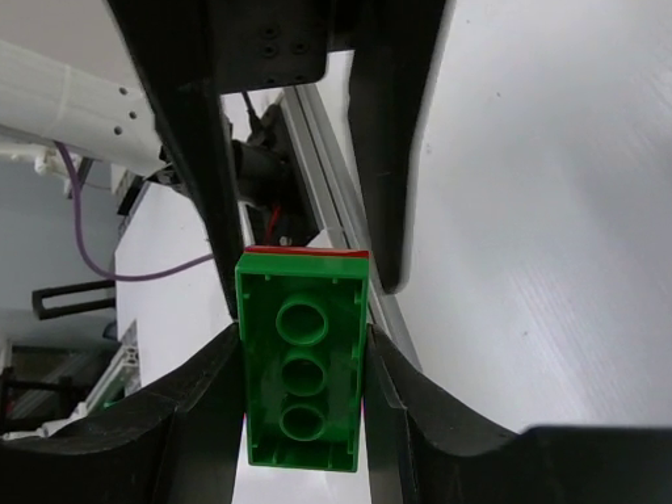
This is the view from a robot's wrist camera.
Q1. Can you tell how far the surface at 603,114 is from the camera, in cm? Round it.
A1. Its depth is about 31 centimetres.

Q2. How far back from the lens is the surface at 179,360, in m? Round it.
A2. I'd say 0.72 metres.

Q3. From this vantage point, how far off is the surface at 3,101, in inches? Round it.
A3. Roughly 15 inches.

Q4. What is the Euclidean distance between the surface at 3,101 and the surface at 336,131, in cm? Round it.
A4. It's about 29 centimetres.

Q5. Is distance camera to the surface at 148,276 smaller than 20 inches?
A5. no

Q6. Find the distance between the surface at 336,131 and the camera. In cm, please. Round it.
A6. 52 centimetres from the camera.

